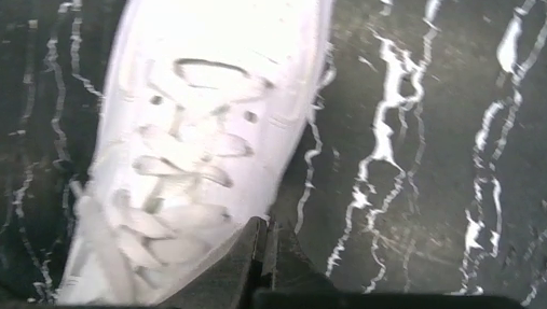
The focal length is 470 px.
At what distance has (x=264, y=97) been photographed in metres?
0.18

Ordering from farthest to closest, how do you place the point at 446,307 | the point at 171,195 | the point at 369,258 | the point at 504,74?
the point at 369,258 > the point at 504,74 > the point at 171,195 > the point at 446,307

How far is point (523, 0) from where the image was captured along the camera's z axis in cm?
23.0

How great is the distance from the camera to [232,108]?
17.8 cm

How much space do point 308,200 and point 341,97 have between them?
0.06 meters

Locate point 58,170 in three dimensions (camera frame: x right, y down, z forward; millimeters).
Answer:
(-120, 9, 266)

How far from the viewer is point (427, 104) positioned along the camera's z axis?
24.2 cm

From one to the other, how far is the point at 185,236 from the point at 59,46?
0.15 metres

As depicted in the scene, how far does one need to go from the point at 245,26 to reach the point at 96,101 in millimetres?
114

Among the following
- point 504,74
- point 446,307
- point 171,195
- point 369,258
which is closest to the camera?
point 446,307

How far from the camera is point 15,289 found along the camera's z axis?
0.28 metres

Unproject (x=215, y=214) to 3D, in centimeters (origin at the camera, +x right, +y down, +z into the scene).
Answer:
(-2.1, 2.2, 17.0)

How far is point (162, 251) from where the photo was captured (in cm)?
16.5

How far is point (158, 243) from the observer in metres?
0.17

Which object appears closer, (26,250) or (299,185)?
(299,185)

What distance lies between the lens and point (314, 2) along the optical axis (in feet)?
0.63

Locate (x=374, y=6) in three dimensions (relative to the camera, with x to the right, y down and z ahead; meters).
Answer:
(0.051, -0.075, 0.237)

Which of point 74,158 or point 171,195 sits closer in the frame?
point 171,195

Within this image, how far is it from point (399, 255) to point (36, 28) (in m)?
0.23

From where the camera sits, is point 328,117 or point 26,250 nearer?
point 328,117

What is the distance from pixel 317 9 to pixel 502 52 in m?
0.11

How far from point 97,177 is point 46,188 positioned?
9.4 cm

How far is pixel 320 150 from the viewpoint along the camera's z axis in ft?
0.82
